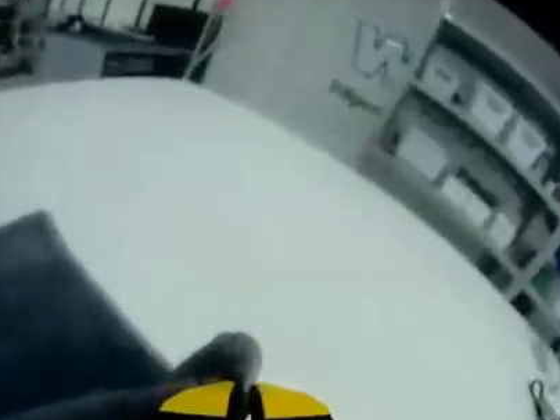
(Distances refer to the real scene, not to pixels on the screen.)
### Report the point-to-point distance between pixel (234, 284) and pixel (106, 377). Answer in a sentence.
It's about 17.3 cm.

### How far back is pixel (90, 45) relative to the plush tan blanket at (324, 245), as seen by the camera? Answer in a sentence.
There isn't a plush tan blanket in this view.

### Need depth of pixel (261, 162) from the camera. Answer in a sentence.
The depth is 61.5 cm.

